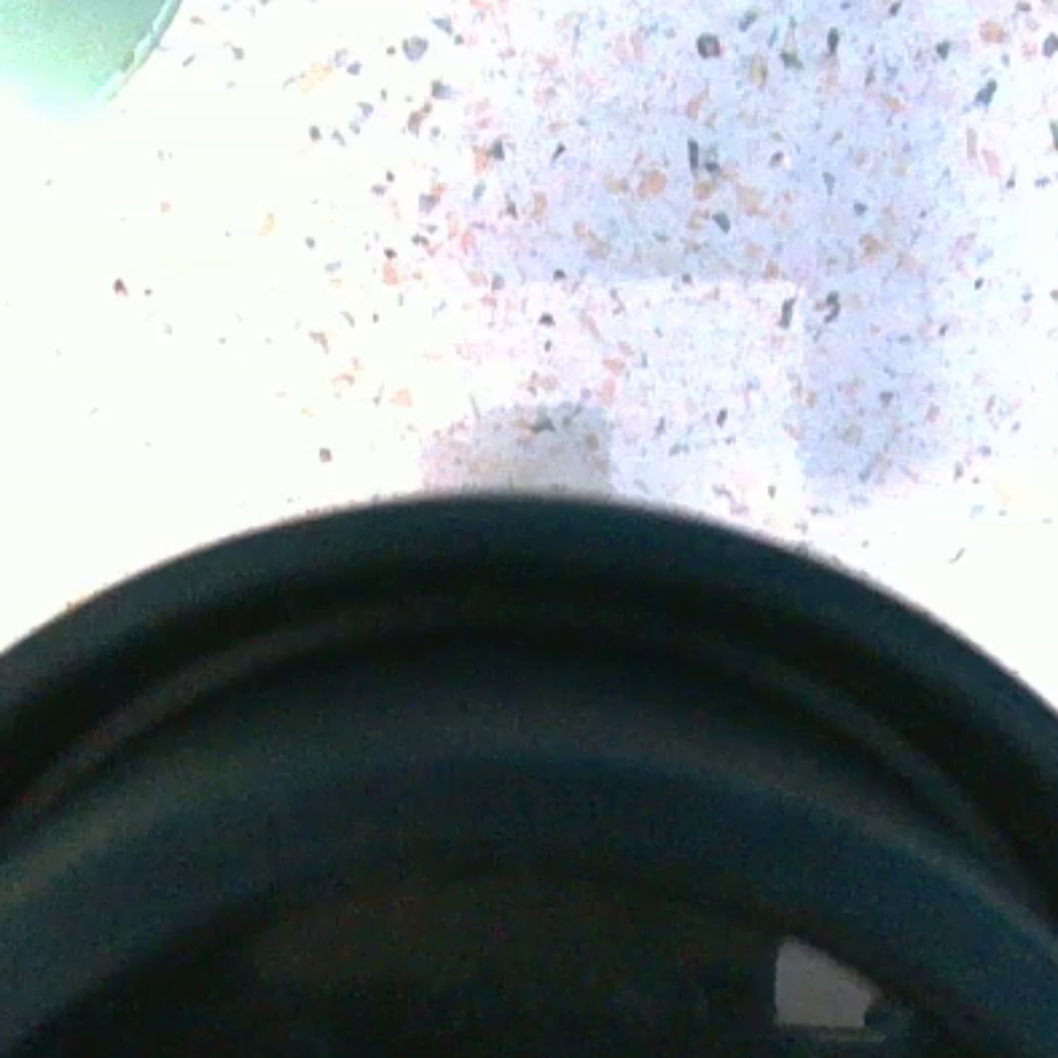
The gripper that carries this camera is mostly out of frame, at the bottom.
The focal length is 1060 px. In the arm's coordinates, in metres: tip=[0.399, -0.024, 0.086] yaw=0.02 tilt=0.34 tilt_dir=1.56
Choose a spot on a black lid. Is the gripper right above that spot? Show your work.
Black lid: at (495, 809)
Where the gripper would land: (506, 817)
Gap right in the picture ≈ -0.001 m
Gap up in the picture ≈ 0.032 m
Picture right, in the arm's axes = (cos(yaw), sin(yaw)) = (cos(0.02), sin(0.02)) = (1.000, 0.020)
Picture up, in the arm's axes = (-sin(yaw), cos(yaw)) = (-0.020, 1.000)
Move = gap right · picture right + gap up · picture up = -0.001 · (1.000, 0.020) + 0.032 · (-0.020, 1.000) = (-0.002, 0.032) m
Goal = tip + move = (0.399, -0.024) + (-0.002, 0.032) = (0.397, 0.008) m
Distance to move = √((-0.002)² + 0.032²) = 0.032 m
Lined up (within 0.02 m)? 0.032 ≥ 0.02, so no
